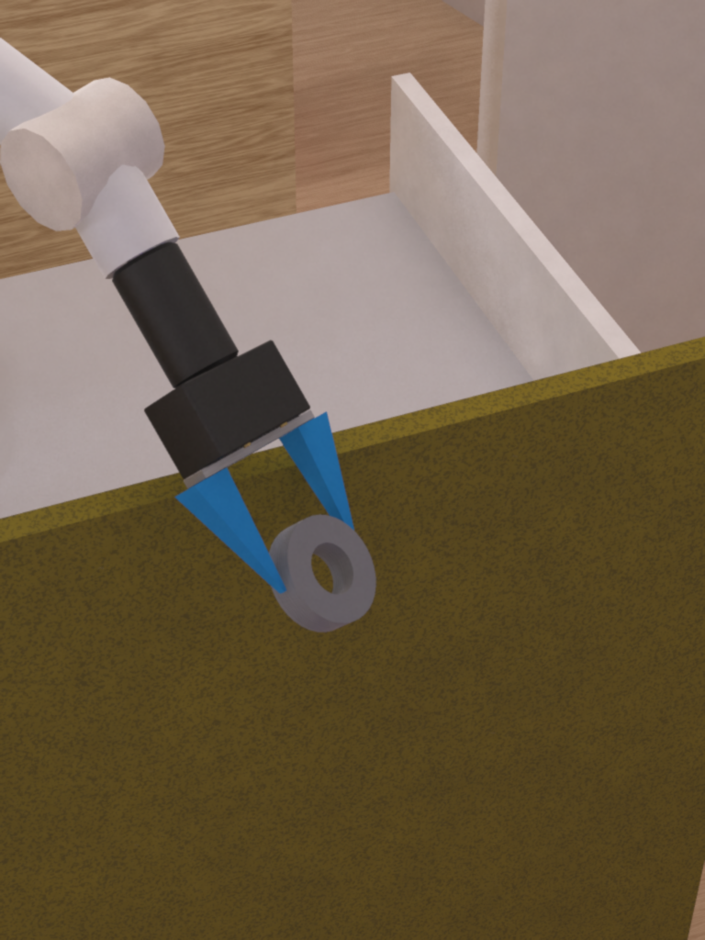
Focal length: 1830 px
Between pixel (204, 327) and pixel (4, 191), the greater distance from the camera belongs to pixel (4, 191).
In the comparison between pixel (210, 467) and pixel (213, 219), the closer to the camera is pixel (210, 467).
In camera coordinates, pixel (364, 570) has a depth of 1.09 meters.
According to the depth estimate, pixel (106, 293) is 1.76 meters from the camera.
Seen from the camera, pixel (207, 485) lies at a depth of 1.03 meters.
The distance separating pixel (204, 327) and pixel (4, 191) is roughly 1.15 meters.
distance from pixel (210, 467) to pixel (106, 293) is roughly 0.76 meters
